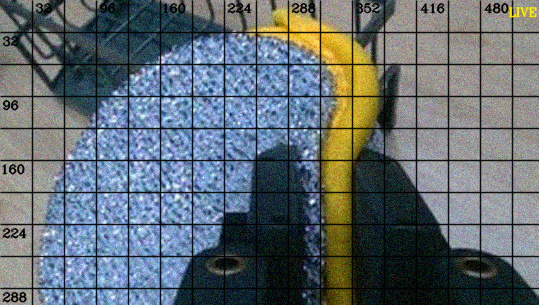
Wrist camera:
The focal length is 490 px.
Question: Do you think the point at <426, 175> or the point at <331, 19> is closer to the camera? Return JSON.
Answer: {"estimate": "point at <426, 175>"}

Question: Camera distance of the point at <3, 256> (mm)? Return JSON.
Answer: {"estimate_mm": 304}

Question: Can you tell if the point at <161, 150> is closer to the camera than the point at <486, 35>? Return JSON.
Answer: {"estimate": true}

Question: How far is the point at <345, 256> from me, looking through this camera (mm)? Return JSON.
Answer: {"estimate_mm": 95}

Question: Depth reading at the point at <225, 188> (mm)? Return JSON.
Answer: {"estimate_mm": 119}

